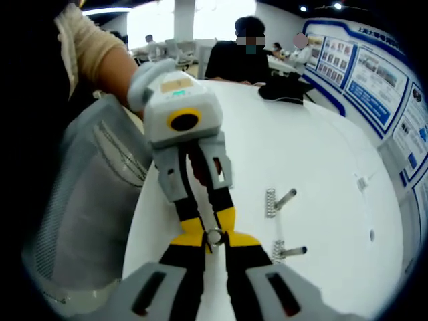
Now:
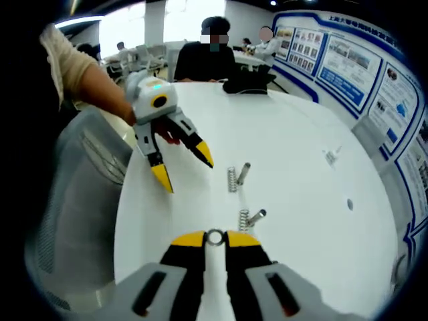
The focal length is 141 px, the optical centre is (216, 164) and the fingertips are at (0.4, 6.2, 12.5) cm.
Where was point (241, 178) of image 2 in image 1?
[280, 204]
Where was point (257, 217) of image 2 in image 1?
[296, 252]
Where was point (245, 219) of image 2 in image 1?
[278, 249]
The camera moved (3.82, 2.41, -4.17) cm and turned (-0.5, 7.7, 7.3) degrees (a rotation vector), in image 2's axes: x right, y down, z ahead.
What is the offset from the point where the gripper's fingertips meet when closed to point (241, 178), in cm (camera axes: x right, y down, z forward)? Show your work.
In image 1: (280, 204)
Lens distortion: too large to triangulate
Estimated depth ≈ 26.7 cm
Right of the camera = (x - centre x) × depth / focal length = (241 - 216) × 26.7 / 141 = 4.7 cm
Down from the camera = (y - centre y) × depth / focal length = (178 - 164) × 26.7 / 141 = 2.7 cm
From the fingertips = (right, down, depth) - fingertips = (4.7, 2.7, 26.7) - (0.4, 6.2, 12.5) = (4.3, -3.5, 14.2) cm
Would closing now pinch that exact spot? no
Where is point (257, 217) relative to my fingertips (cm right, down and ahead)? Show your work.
In image 1: (296, 252)
Lens distortion: too large to triangulate
Estimated depth ≈ 19.4 cm
Right of the camera ≈ 6.2 cm
Down from the camera ≈ 7.8 cm
From the fingertips = (right, down, depth) - fingertips = (6.2, 7.8, 19.4) - (0.4, 6.2, 12.5) = (5.8, 1.6, 6.9) cm
Would closing now pinch that exact spot? no
